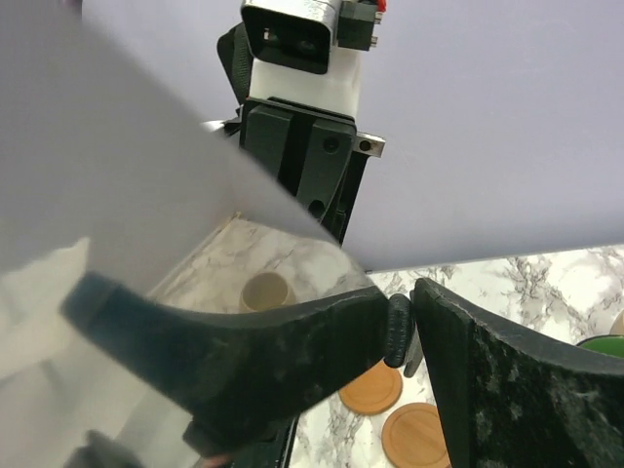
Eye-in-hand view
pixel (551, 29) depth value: 0.528 m.
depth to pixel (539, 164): 0.627 m.
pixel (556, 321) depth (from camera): 0.537 m.
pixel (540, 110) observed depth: 0.585 m.
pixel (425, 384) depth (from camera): 0.513 m.
